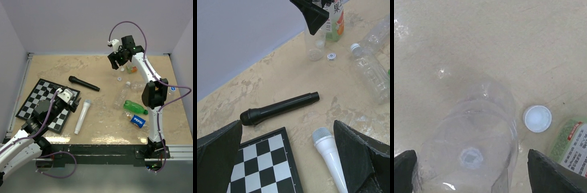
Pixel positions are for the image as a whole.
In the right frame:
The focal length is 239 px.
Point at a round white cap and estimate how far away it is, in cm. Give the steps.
Pixel: (537, 118)
Edges: (523, 119), (551, 119)
Size in the image = 551 - 523 = 28 px
Physical size: about 3.2 cm
Distance from the camera = focal length * physical size / size in the image = 239 * 3.2 / 28 = 27.3 cm
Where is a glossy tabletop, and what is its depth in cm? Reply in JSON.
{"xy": [457, 38], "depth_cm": 26.1}
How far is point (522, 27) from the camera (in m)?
0.26
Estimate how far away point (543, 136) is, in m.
0.29
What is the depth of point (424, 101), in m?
0.27
